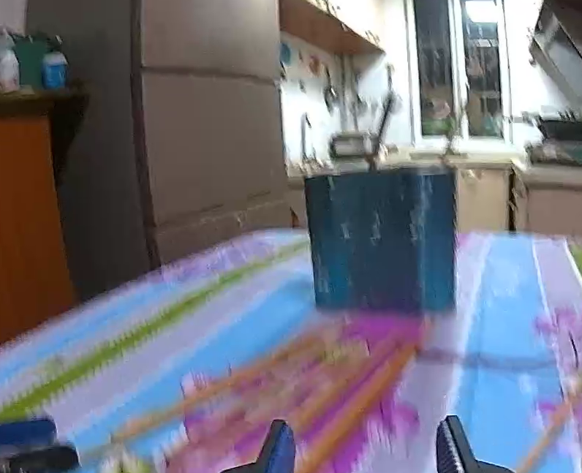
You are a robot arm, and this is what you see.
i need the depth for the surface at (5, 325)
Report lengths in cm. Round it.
84
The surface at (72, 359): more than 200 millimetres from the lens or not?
Yes.
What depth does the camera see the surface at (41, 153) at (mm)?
937
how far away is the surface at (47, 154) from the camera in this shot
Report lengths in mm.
956
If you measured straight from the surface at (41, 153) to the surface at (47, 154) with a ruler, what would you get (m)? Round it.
0.02
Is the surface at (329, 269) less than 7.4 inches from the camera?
No.
